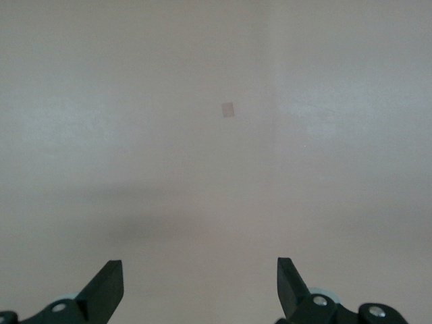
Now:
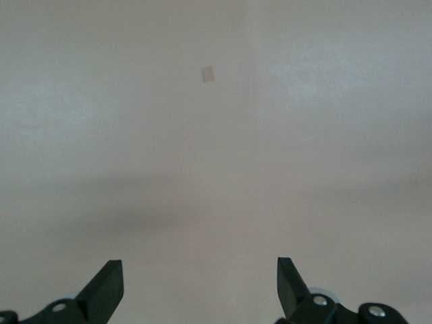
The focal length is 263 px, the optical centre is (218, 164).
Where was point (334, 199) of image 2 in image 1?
[350, 242]
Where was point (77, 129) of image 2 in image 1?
[97, 156]
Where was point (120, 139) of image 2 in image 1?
[138, 167]
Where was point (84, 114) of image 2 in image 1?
[105, 141]
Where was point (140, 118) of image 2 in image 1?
[159, 148]
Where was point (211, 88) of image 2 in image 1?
[231, 123]
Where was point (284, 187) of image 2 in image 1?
[299, 227]
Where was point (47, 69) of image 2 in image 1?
[75, 97]
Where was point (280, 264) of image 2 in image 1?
on the gripper
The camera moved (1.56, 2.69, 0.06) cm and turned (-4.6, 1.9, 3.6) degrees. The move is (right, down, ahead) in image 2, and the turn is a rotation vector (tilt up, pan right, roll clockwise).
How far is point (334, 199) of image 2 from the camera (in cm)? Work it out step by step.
In image 1: (350, 242)
Lens distortion: small
With the camera's turn undone = (350, 242) rotated by (4.6, -1.9, -3.6) degrees = (341, 211)
Disparity in y = 211 - 199 = 12 px
Pixels from centre = 211 - 164 = 47 px
Depth = (focal length · move down - pixels from centre · move ahead) / disparity = (263 · 2.69 - 47 · 0.06) / 12 = (707.47 - 2.82) / 12 = 704.65 / 12 = 58.7 cm
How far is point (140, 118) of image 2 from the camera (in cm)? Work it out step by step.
In image 1: (159, 148)
Lens distortion: small
With the camera's turn undone = (159, 148) rotated by (4.6, -1.9, -3.6) degrees = (148, 131)
Disparity in y = 131 - 118 = 13 px
Pixels from centre = 131 - 164 = -33 px
Depth = (focal length · move down - pixels from centre · move ahead) / disparity = (263 · 2.69 - (-33) · 0.06) / 13 = (707.47 - (-1.98)) / 13 = 709.45 / 13 = 54.6 cm
